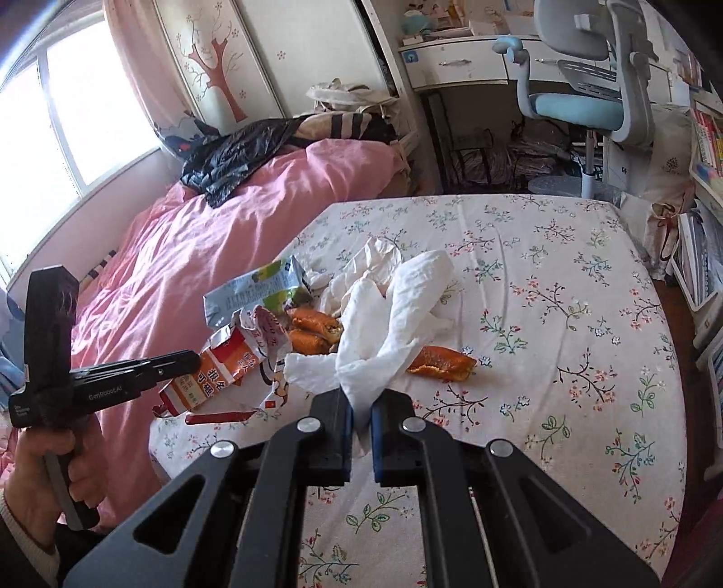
In this photo, of point (x=443, y=73) and point (x=211, y=411), the one closer to the camera is point (x=211, y=411).
Between point (x=443, y=73) and point (x=448, y=380), the distance is 1156 mm.
Point (x=153, y=208) is at a depth of 1003 mm.
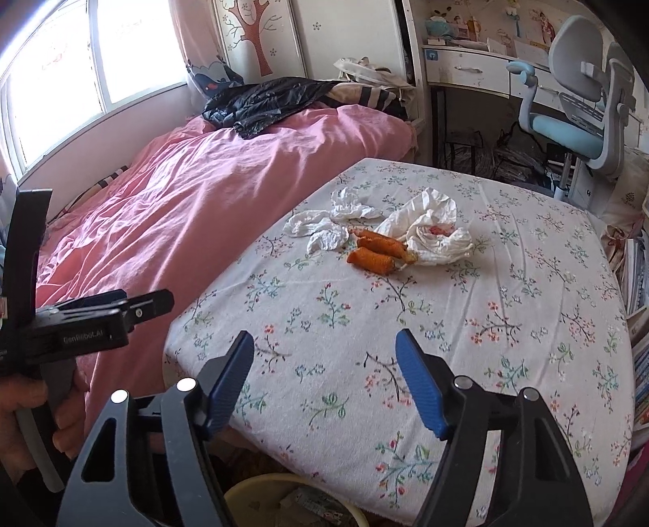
In this photo, of point (x=418, y=301) and point (x=430, y=131), the one closer to the camera is point (x=418, y=301).
Between point (x=249, y=99) and point (x=278, y=298), the distance is 1091 mm.
Point (x=278, y=298) is at a depth of 244 mm.
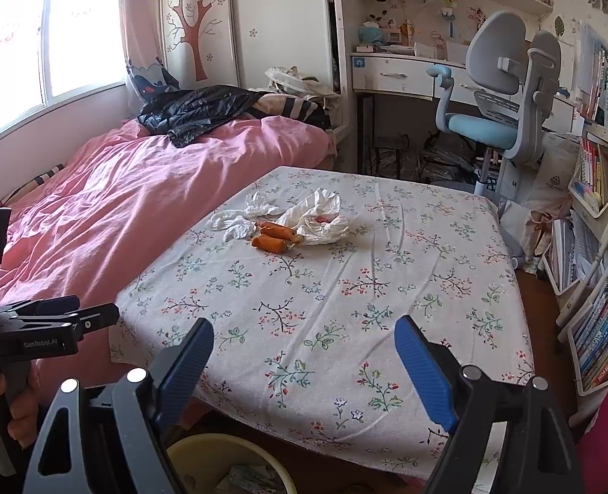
In this photo, of point (x=241, y=31) and point (x=157, y=338), the one closer to the camera is point (x=157, y=338).
Between point (x=354, y=77) and point (x=241, y=31), the distance is 710 mm.
Point (x=353, y=47) is at a depth of 1030 mm.
